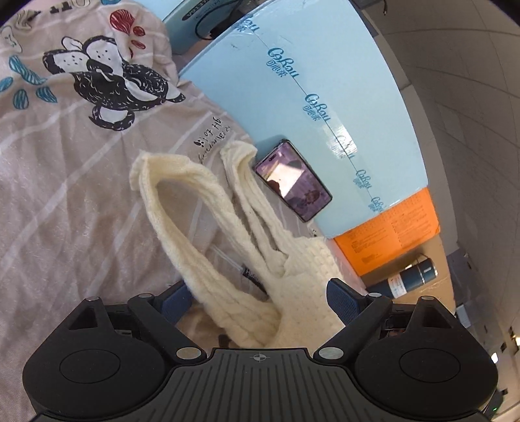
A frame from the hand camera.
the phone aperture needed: 6.9 cm
